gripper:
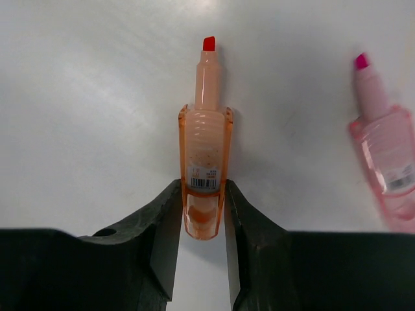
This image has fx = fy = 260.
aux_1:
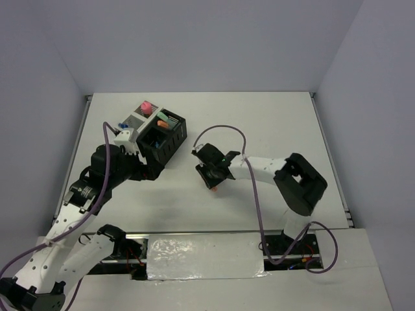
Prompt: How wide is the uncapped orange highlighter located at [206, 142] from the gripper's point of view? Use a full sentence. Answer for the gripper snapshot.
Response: The breadth of the uncapped orange highlighter located at [206, 142] is about 2.6 cm.

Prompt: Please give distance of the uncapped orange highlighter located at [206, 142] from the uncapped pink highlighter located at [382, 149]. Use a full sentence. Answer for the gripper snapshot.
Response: The straight-line distance between the uncapped orange highlighter located at [206, 142] and the uncapped pink highlighter located at [382, 149] is 8.9 cm.

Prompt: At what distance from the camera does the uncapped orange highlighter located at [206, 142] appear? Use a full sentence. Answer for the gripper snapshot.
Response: The uncapped orange highlighter located at [206, 142] lies at roughly 12.4 cm from the camera.

